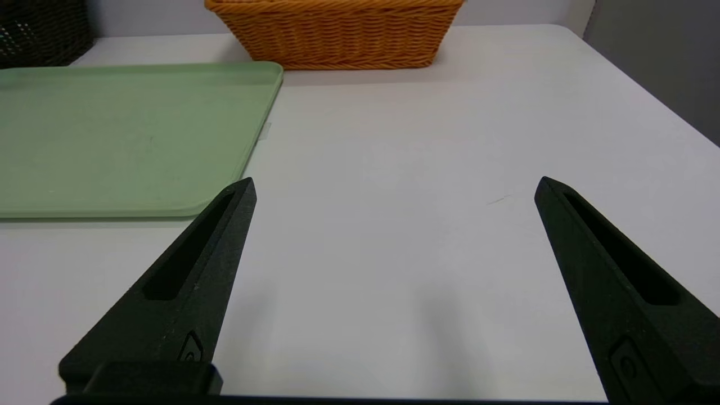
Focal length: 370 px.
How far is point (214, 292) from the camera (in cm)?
8.6
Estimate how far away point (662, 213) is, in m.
0.250
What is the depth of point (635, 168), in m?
0.288
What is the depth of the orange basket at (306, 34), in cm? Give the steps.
Real size ≈ 23.9 cm
Opposite edges: (234, 34), (444, 34)
Size in the image = 444 − 234 = 210 px
Depth = focal length × real size / size in the image = 370 × 23.9 / 210 = 42.1 cm
